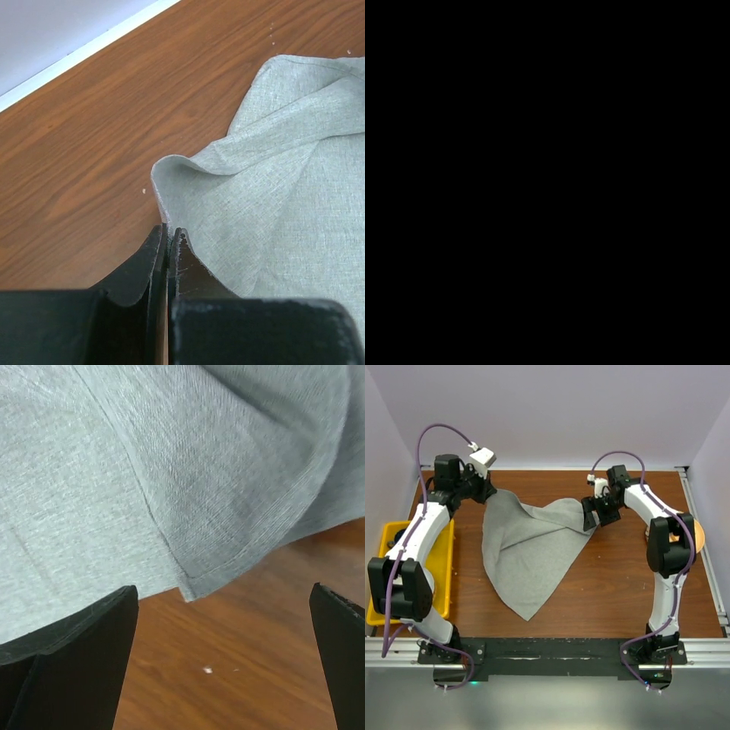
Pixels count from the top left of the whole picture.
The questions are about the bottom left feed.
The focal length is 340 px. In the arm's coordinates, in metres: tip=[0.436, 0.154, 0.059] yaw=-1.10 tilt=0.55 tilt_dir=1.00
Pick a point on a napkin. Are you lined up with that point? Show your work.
Napkin: at (158, 450)
Going straight down, the gripper lands at: (228, 583)
Error right in the picture ≈ -0.026 m
Error up in the picture ≈ 0.058 m
Picture right, in the arm's axes = (cos(yaw), sin(yaw)) = (cos(-1.10), sin(-1.10)) = (0.454, -0.891)
Picture up, in the arm's axes = (-sin(yaw), cos(yaw)) = (0.891, 0.454)
Move = error right × picture right + error up × picture up = -0.026 × (0.454, -0.891) + 0.058 × (0.891, 0.454) = (0.040, 0.049) m
Goal = tip + move = (0.436, 0.154) + (0.040, 0.049) = (0.476, 0.203) m
Length of the move = √(0.040² + 0.049²) = 0.063 m
Lined up (within 0.02 m)? 0.063 ≥ 0.02, so no
